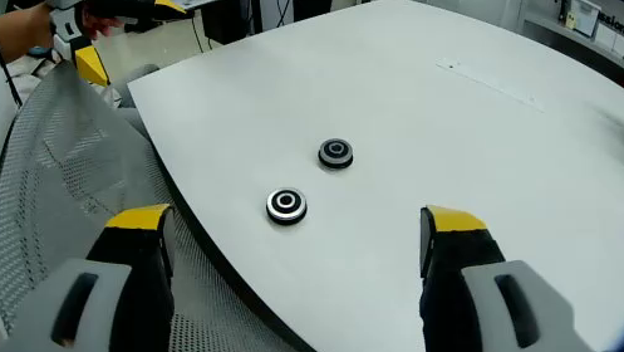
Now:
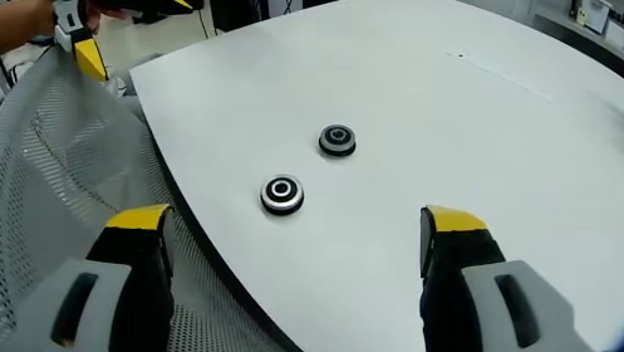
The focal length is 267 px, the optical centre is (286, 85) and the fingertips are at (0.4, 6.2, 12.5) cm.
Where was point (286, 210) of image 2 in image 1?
[291, 220]
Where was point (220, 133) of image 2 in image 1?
[222, 148]
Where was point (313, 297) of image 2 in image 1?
[319, 301]
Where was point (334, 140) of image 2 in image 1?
[333, 153]
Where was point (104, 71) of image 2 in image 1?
[106, 76]
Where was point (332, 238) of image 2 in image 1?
[334, 246]
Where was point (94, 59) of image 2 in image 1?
[96, 65]
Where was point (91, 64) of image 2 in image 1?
[92, 70]
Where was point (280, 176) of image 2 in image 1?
[284, 189]
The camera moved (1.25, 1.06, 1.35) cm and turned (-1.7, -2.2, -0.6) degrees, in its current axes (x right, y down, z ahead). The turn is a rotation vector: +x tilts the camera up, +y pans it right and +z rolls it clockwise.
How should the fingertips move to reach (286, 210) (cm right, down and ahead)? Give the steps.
Match in image 1: (291, 220)
Lens distortion: large, but it has little effect on this depth
With the camera's turn undone = (291, 220) rotated by (1.7, 2.2, 0.6) degrees = (300, 210)
Parallax in x = 300 − 286 = 14 px
Pixels from centre = 300 − 286 = 14 px
Depth = (focal length × move right − pixels from centre × move ahead) ÷ parallax = (267 × 1.25 − 14 × 1.35) ÷ 14 = (333.75 − 18.9) ÷ 14 = 314.85 ÷ 14 = 22.5 cm
Right of the camera ≈ 0.0 cm
Down from the camera ≈ 11.4 cm
Offset = (right, down, depth) − fingertips = (0.0, 11.4, 22.5) − (0.4, 6.2, 12.5) = (-0.4, 5.2, 10.0) cm
Between the fingers? no
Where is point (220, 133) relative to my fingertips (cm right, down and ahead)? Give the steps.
Match in image 1: (222, 148)
Lens distortion: too large to triangulate
Depth by eye ≈ 35.1 cm
Right of the camera ≈ -9.1 cm
Down from the camera ≈ 6.5 cm
Offset = (right, down, depth) − fingertips = (-9.1, 6.5, 35.1) − (0.4, 6.2, 12.5) = (-9.5, 0.3, 22.6) cm
Between the fingers? no
